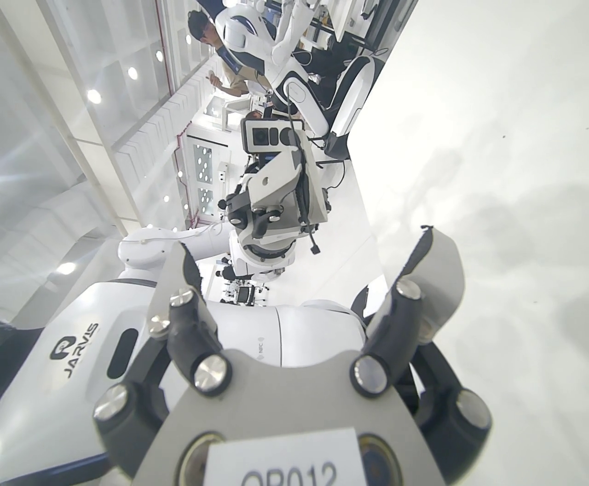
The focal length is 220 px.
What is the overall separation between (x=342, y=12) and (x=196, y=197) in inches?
223.91

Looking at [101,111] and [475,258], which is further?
[101,111]

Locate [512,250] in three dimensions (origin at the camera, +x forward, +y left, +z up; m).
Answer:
(0.166, -0.173, -0.013)

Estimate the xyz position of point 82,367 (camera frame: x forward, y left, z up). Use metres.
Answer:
(0.307, 0.328, -0.202)

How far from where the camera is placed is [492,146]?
0.196m

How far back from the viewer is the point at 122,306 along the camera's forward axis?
1.235 feet

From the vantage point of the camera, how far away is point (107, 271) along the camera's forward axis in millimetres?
4238

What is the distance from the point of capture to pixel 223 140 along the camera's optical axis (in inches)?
218.61

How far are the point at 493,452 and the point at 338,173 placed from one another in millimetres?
2516

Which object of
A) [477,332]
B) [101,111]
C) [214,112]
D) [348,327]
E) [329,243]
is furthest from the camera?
[214,112]

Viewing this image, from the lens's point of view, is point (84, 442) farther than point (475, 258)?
Yes

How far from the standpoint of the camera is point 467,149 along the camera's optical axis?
218mm

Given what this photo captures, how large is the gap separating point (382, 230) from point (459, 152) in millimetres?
137

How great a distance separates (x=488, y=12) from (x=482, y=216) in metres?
0.227

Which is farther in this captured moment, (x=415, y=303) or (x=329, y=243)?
(x=329, y=243)

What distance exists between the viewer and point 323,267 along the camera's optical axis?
2.488 m

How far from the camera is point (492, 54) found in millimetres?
208

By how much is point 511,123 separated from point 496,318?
170 mm

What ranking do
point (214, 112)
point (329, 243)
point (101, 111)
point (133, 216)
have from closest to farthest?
point (329, 243)
point (101, 111)
point (133, 216)
point (214, 112)

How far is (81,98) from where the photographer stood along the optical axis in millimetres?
2801

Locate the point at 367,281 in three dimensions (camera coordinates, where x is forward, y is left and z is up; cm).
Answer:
(157.8, -53.4, -36.0)

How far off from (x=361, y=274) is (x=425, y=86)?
4.948ft

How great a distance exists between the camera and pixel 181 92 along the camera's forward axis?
4.838 m
